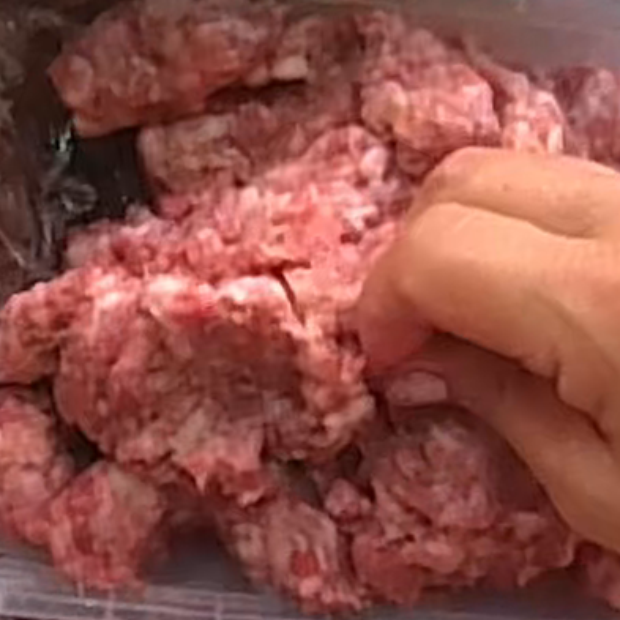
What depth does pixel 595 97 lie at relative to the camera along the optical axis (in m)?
0.33

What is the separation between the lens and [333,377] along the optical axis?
273 millimetres

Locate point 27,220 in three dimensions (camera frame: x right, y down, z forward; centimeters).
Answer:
(-7.5, -2.4, 32.6)

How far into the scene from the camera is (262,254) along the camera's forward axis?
0.28 meters

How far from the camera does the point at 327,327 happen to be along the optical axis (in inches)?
10.85

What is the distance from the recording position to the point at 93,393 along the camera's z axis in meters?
0.29

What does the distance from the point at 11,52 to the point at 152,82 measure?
0.04 metres

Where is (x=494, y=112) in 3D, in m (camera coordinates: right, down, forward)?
(0.042, -0.046, 0.300)

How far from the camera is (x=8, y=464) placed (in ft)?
1.01

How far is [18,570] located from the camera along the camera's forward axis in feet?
1.01

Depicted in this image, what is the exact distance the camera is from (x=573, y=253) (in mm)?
234

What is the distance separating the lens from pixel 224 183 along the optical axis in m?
0.31

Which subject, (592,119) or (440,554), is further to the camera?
(592,119)

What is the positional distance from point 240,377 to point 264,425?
1.3cm

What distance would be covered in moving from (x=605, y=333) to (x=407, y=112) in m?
0.09

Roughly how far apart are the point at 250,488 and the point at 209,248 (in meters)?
0.06

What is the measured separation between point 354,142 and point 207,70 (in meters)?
0.04

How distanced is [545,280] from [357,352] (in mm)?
57

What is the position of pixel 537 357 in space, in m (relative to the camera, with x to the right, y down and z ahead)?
(0.041, 0.009, 0.236)
